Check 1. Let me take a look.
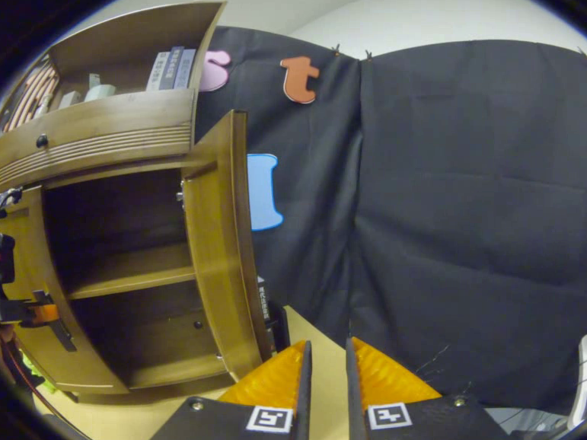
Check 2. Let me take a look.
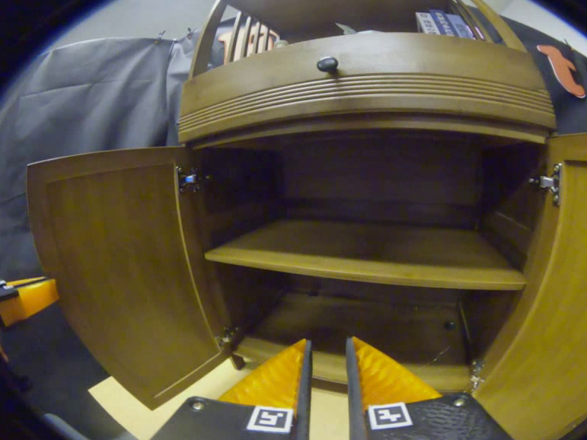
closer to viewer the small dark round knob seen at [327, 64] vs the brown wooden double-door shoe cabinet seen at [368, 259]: The small dark round knob.
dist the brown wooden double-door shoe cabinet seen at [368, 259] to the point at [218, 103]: 15.1 in.
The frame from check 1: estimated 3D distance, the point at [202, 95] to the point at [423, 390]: 42.6 in.
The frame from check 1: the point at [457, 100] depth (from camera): 26.4 in.
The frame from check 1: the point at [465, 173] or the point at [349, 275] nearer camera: The point at [465, 173].
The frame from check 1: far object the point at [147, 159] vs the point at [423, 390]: The point at [147, 159].
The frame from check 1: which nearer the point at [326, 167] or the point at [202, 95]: The point at [202, 95].
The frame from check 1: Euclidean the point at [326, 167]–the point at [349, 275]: 23.9 in.
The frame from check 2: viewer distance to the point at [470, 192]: 20.0 in.
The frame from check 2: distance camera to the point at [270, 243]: 19.1 in.
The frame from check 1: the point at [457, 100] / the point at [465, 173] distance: 13.3 in.
